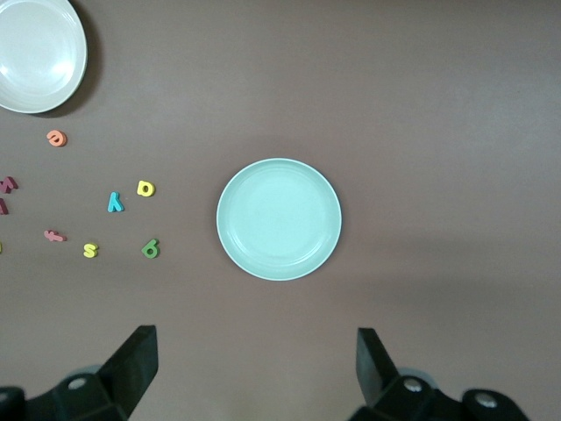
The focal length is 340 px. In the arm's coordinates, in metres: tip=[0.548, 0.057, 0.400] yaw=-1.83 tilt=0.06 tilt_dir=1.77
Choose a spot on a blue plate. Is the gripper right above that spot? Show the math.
Blue plate: pixel (279, 208)
Spot straight below the gripper: (286, 213)
Error right in the picture ~ -0.012 m
Error up in the picture ~ 0.009 m
Picture right, in the arm's axes = (cos(yaw), sin(yaw)) = (cos(-1.83), sin(-1.83)) = (-0.256, -0.967)
Picture up, in the arm's axes = (-sin(yaw), cos(yaw)) = (0.967, -0.256)
Move = error right * picture right + error up * picture up = -0.012 * (-0.256, -0.967) + 0.009 * (0.967, -0.256) = (0.012, 0.009) m
Target = tip + move = (0.548, 0.057) + (0.012, 0.009) = (0.560, 0.066) m
Distance to move = sqrt(0.012**2 + 0.009**2) = 0.015 m
Lined up (within 0.02 m)? 0.015 < 0.02, so yes
